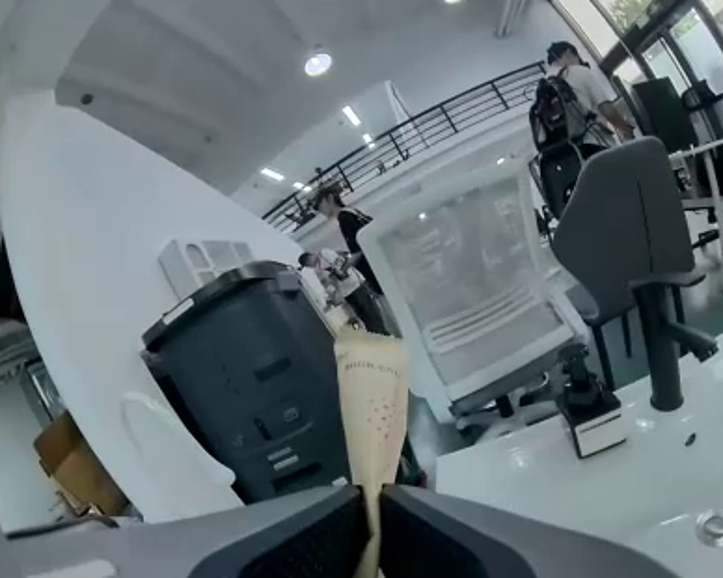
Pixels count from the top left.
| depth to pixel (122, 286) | 162.9 cm |
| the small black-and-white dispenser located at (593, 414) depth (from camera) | 24.3 cm |
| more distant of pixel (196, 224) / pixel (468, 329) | Pixel (196, 224) |
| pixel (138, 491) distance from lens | 58.4 cm |
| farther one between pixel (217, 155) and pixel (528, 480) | Pixel (217, 155) |
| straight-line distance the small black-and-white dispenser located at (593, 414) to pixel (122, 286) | 237.5 cm |
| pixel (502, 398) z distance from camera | 84.7 cm |
